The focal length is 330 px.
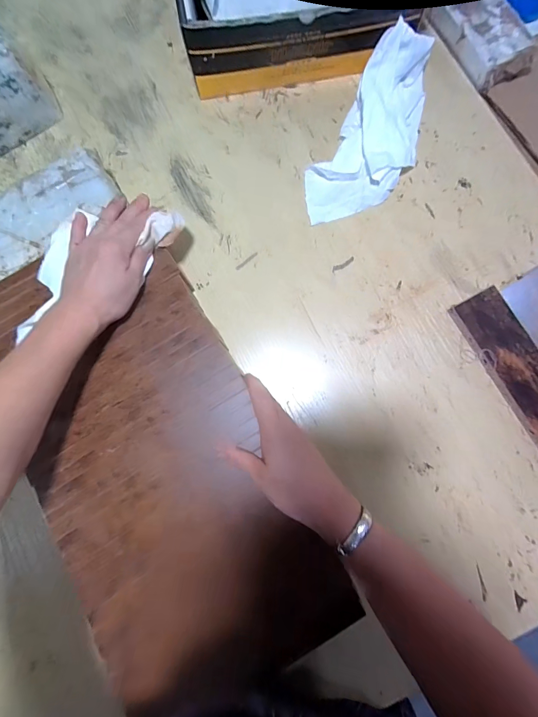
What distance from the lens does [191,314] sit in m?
0.37

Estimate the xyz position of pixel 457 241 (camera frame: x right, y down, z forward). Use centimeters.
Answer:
(25.4, -15.7, 44.4)

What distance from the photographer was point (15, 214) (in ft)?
1.31

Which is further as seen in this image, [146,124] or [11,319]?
[146,124]

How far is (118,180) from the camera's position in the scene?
459 millimetres

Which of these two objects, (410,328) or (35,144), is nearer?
(410,328)

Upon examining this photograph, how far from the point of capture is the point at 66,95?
48.3 cm

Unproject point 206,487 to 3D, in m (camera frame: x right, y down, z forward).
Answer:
(-0.066, 0.137, 0.353)

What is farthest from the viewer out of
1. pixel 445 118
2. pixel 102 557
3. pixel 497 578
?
pixel 445 118

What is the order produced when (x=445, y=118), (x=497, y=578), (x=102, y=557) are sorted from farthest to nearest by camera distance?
(x=445, y=118), (x=497, y=578), (x=102, y=557)

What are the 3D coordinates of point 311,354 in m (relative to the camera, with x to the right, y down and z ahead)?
(0.055, -0.006, 0.427)

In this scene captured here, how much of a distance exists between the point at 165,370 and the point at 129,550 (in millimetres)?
187

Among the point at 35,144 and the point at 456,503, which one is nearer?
the point at 456,503

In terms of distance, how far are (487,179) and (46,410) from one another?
1.980 ft

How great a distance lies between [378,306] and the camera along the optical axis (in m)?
0.43

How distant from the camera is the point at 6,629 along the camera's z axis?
0.40 meters

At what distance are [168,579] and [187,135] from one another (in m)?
0.56

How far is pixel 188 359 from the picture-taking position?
1.210 feet

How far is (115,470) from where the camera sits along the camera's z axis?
1.160ft

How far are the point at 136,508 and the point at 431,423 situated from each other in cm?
34.9

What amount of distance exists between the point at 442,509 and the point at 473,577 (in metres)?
0.08

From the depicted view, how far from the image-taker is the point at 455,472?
39.5 cm

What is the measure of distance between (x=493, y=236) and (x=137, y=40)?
0.59 meters
